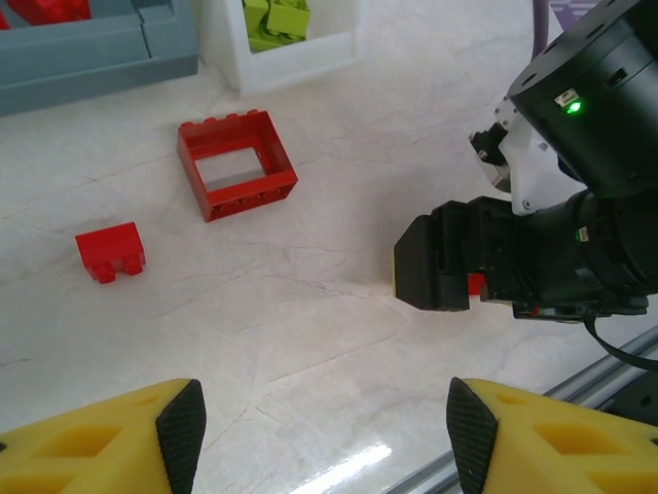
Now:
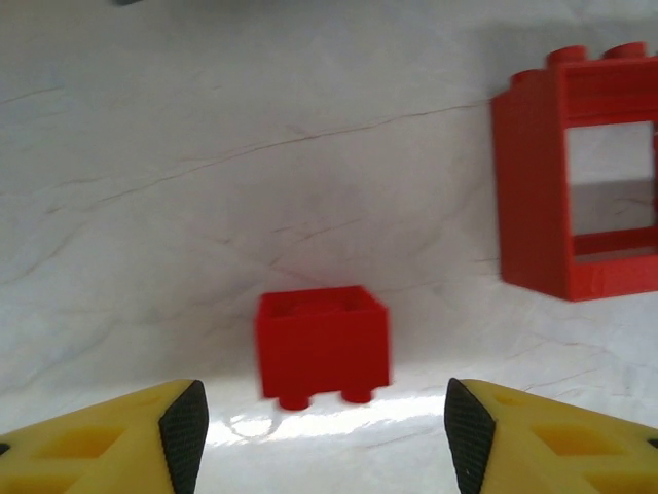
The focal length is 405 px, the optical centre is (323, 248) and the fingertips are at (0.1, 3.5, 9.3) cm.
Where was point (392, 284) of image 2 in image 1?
[150, 233]
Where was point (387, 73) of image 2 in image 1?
[125, 149]
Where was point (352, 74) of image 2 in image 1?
[108, 152]
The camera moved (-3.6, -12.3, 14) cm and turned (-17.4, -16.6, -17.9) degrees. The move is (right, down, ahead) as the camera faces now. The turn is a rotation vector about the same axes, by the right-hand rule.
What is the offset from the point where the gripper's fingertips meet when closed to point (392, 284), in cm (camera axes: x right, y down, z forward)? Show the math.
In image 1: (150, 233)
Lens distortion: small
Without the rotation = (150, 233) rotated by (17.4, 16.6, 17.9) degrees = (300, 76)
Parallax in y = 76 - 284 = -208 px
Pixels from centre = 76 - 248 = -172 px
Depth = (focal length * move down - pixels from centre * move ahead) / parallax = (405 * (-12.3) - (-172) * 14) / (-208) = (-4981.5 - (-2408)) / (-208) = -2573.5 / (-208) = 12.4 cm
Right of the camera = (x - centre x) * depth / focal length = (392 - 323) * 12.4 / 405 = 2.1 cm
Down from the camera = (y - centre y) * depth / focal length = (284 - 248) * 12.4 / 405 = 1.1 cm
Offset = (right, down, depth) - fingertips = (2.1, 1.1, 12.4) - (0.1, 3.5, 9.3) = (2.0, -2.4, 3.1) cm
Between the fingers? no
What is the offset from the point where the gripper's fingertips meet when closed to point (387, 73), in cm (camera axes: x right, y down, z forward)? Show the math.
In image 1: (125, 149)
Lens distortion: small
Without the rotation = (125, 149) rotated by (17.4, 16.6, 17.9) degrees = (297, -24)
Parallax in y = -24 - 73 = -97 px
Pixels from centre = -24 - 248 = -272 px
Depth = (focal length * move down - pixels from centre * move ahead) / parallax = (405 * (-12.3) - (-272) * 14) / (-97) = (-4981.5 - (-3808)) / (-97) = -1173.5 / (-97) = 12.1 cm
Right of the camera = (x - centre x) * depth / focal length = (387 - 323) * 12.1 / 405 = 1.9 cm
Down from the camera = (y - centre y) * depth / focal length = (73 - 248) * 12.1 / 405 = -5.2 cm
Offset = (right, down, depth) - fingertips = (1.9, -5.2, 12.1) - (0.1, 3.5, 9.3) = (1.8, -8.7, 2.8) cm
Between the fingers? no
